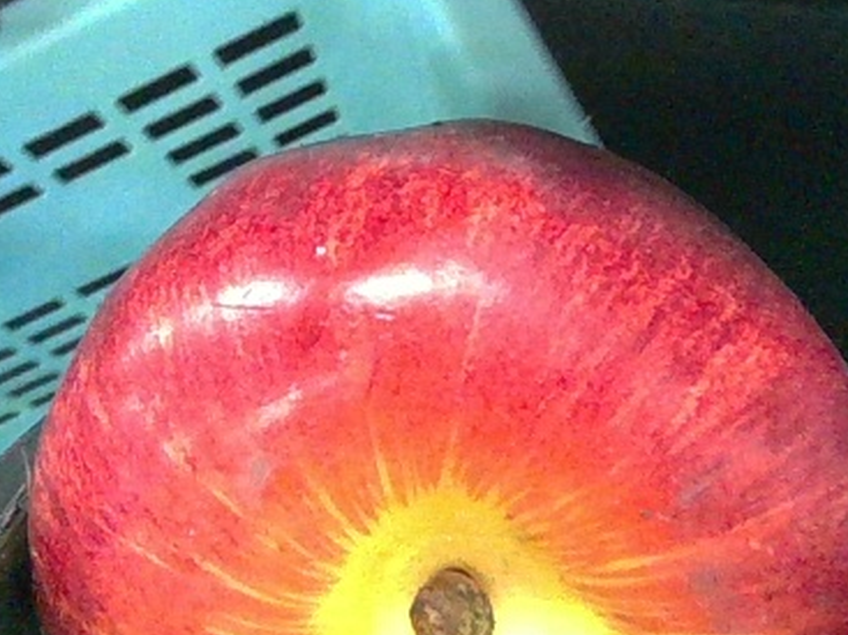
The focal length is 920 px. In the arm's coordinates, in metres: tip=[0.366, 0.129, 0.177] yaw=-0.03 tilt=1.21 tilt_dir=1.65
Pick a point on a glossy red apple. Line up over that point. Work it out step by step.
Glossy red apple: at (458, 453)
Where the gripper would land: (435, 441)
Gap right in the image ≈ 0.008 m
Gap up in the image ≈ -0.017 m
Image right, in the arm's axes = (cos(yaw), sin(yaw)) = (cos(-0.03), sin(-0.03)) = (1.000, -0.030)
Image up, in the arm's axes = (-sin(yaw), cos(yaw)) = (0.030, 1.000)
Move = gap right · image right + gap up · image up = 0.008 · (1.000, -0.030) + (-0.017) · (0.030, 1.000) = (0.007, -0.017) m
Target = tip + move = (0.366, 0.129) + (0.007, -0.017) = (0.373, 0.112) m
Length of the move = √(0.007² + (-0.017)²) = 0.018 m
Already lined up (within 0.02 m)? 0.018 < 0.02, so yes
